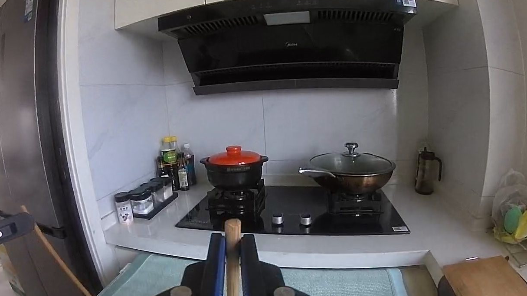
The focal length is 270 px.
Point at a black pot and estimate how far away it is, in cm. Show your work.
Location: (229, 177)
Endpoints: (207, 174), (261, 172)
Apparent span = √((261 - 207)² + (174 - 172)²) = 54 px
True span ≈ 19.8 cm
Depth = focal length × true span / apparent span = 270 × 19.8 / 54 = 99.0 cm
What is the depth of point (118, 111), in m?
0.936
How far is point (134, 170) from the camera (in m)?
1.041
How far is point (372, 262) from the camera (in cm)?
60.4
